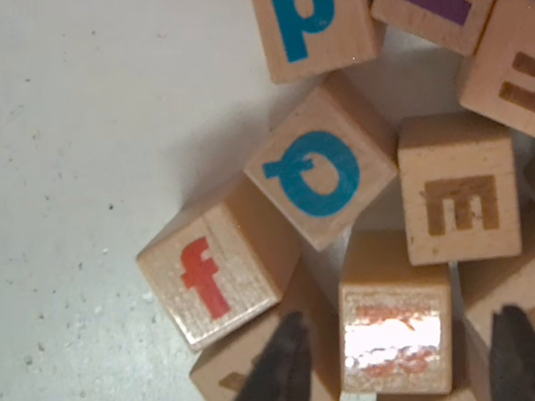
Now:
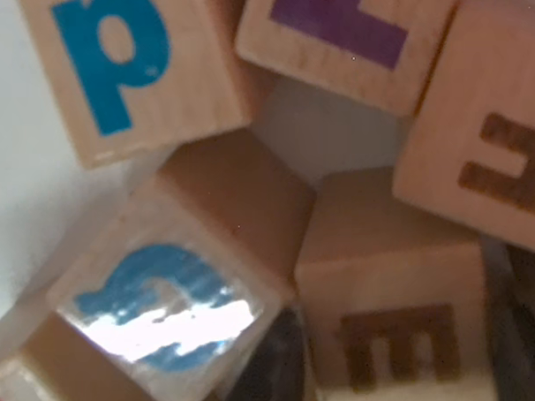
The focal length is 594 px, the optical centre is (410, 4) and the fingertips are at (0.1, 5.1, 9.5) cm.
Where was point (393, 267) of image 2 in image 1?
[458, 151]
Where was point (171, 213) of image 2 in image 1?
[327, 111]
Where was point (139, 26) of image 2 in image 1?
out of view
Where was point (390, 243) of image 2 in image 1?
[455, 137]
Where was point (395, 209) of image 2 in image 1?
[455, 122]
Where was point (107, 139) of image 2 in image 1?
[291, 64]
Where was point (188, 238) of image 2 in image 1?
[336, 128]
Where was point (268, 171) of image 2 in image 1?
[370, 108]
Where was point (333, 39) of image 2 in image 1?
[428, 7]
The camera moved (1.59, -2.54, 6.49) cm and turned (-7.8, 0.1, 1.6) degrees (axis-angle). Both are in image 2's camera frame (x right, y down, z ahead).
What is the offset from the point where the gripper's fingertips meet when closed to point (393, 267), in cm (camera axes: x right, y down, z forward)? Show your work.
In image 1: (458, 151)
Lens distortion: small
Corrected for the turn = (458, 151) rotated by (7.8, -0.1, -1.6) degrees = (459, 66)
Parallax in y = 66 − 267 = -201 px
Pixels from centre = 66 − 4 = 62 px
Depth = (focal length × move down − pixels from centre × move ahead) / parallax = (594 × (-2.54) − 62 × 6.49) / (-201) = (-1508.76 − 402.38) / (-201) = -1911.14 / (-201) = 9.5 cm
Right of the camera ≈ -0.3 cm
Down from the camera ≈ 3.9 cm
From the fingertips = (right, down, depth) − fingertips = (-0.3, 3.9, 9.5) − (0.1, 5.1, 9.5) = (-0.4, -1.2, 0.0) cm
Between the fingers? maybe
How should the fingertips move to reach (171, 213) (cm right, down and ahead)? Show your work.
In image 1: (327, 111)
Lens distortion: small
Corrected for the turn = (327, 111) rotated by (7.8, -0.1, -1.6) degrees = (329, 31)
Parallax in y = 31 − 213 = -182 px
Pixels from centre = 31 − 4 = 27 px
Depth = (focal length × move down − pixels from centre × move ahead) / parallax = (594 × (-2.54) − 27 × 6.49) / (-182) = (-1508.76 − 175.23) / (-182) = -1683.99 / (-182) = 9.3 cm
Right of the camera ≈ -3.7 cm
Down from the camera ≈ 3.0 cm
From the fingertips = (right, down, depth) − fingertips = (-3.7, 3.0, 9.3) − (0.1, 5.1, 9.5) = (-3.8, -2.1, -0.2) cm
Between the fingers? no
